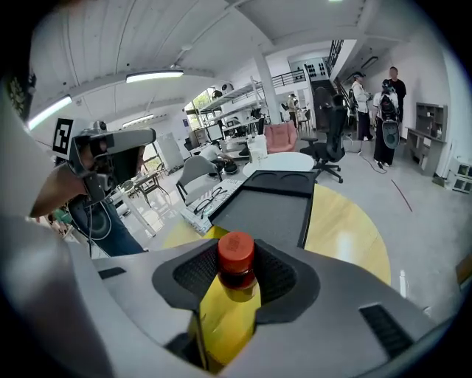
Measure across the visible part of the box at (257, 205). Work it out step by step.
Actual span ≈ 21.1 cm
Endpoints: (224, 202), (311, 211)
Apparent span = √((311 − 224)² + (211 − 202)²) = 87 px
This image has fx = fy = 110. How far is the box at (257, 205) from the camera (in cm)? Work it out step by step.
Depth = focal length × actual span ÷ apparent span = 110 × 21.1 ÷ 87 = 26.7 cm
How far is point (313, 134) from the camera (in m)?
3.428
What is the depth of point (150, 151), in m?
4.895
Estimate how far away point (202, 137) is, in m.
2.924
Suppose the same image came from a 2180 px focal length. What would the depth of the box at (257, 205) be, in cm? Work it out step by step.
Depth = focal length × actual span ÷ apparent span = 2180 × 21.1 ÷ 87 = 528.7 cm
